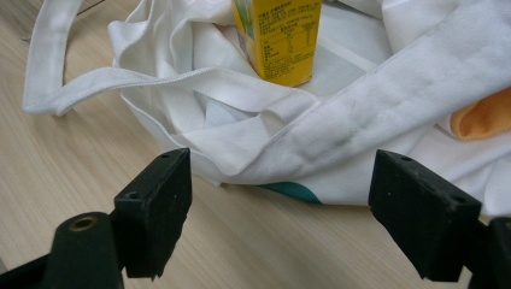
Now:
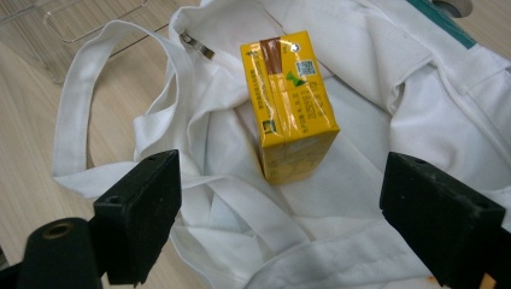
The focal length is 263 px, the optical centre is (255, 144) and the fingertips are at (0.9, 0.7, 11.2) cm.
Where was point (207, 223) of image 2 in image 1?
[203, 126]
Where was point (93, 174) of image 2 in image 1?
[68, 88]
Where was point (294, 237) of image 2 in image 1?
[303, 100]
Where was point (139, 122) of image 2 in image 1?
[114, 26]
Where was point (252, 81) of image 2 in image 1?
out of view
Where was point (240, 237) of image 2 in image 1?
[242, 123]
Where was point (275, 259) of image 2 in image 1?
[286, 129]
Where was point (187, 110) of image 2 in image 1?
[167, 25]
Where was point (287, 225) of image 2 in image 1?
[293, 93]
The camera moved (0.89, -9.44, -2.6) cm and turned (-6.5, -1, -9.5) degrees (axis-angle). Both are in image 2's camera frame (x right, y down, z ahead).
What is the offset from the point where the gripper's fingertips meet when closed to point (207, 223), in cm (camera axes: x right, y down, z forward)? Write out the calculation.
Match in image 1: (203, 126)
Lens distortion: small
Corrected for the turn = (203, 126) rotated by (6.5, 1, 9.5) degrees = (213, 88)
Shift in y = 88 - 223 = -135 px
Pixels from centre = 88 - 144 = -56 px
Depth = (focal length * move down - pixels from centre * move ahead) / shift = (263 * (-9.44) - (-56) * (-2.6)) / (-135) = (-2482.72 - 145.6) / (-135) = -2628.32 / (-135) = 19.5 cm
Right of the camera = (x - centre x) * depth / focal length = (207 - 255) * 19.5 / 263 = -3.6 cm
Down from the camera = (y - centre y) * depth / focal length = (223 - 144) * 19.5 / 263 = 5.9 cm
Offset = (right, down, depth) - fingertips = (-3.6, 5.9, 19.5) - (0.9, 0.7, 11.2) = (-4.5, 5.2, 8.3) cm
Between the fingers? no
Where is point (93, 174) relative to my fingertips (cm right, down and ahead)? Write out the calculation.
Match in image 1: (68, 88)
Lens distortion: small
Corrected for the turn = (68, 88) rotated by (6.5, 1, 9.5) degrees = (82, 26)
Shift in y = 26 - 174 = -148 px
Pixels from centre = 26 - 144 = -118 px
Depth = (focal length * move down - pixels from centre * move ahead) / shift = (263 * (-9.44) - (-118) * (-2.6)) / (-148) = (-2482.72 - 306.8) / (-148) = -2789.52 / (-148) = 18.8 cm
Right of the camera = (x - centre x) * depth / focal length = (93 - 255) * 18.8 / 263 = -11.6 cm
Down from the camera = (y - centre y) * depth / focal length = (174 - 144) * 18.8 / 263 = 2.1 cm
Offset = (right, down, depth) - fingertips = (-11.6, 2.1, 18.8) - (0.9, 0.7, 11.2) = (-12.5, 1.4, 7.6) cm
Between the fingers? no
